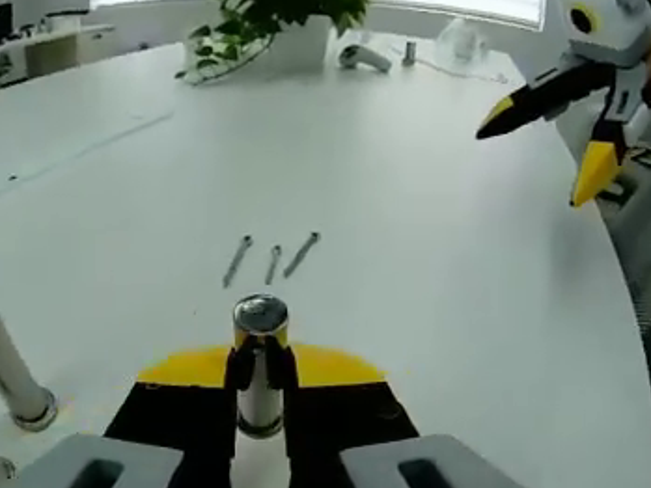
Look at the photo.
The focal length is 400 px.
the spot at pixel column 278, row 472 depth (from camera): 15.1 centimetres
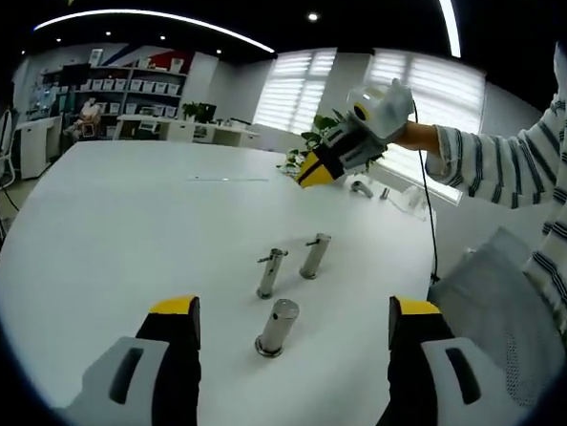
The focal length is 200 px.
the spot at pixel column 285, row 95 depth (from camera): 340.0 centimetres
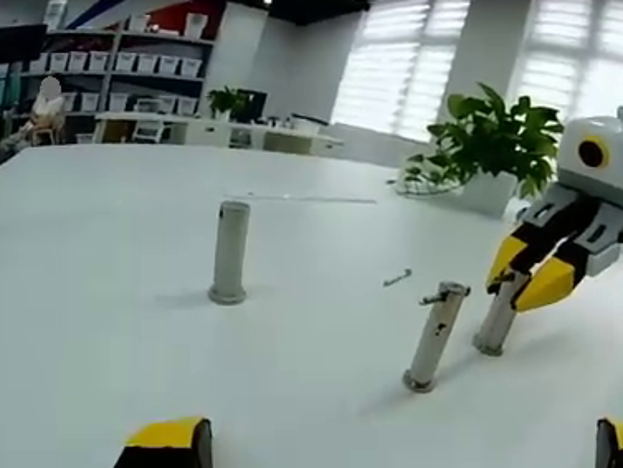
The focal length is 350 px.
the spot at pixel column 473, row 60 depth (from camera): 258.8 centimetres
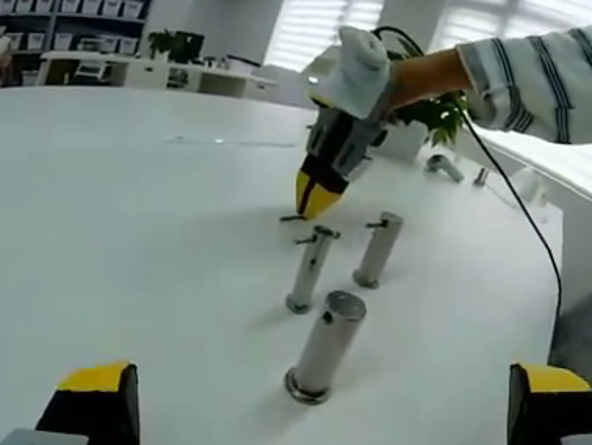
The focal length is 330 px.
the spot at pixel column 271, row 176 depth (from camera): 47.2 centimetres
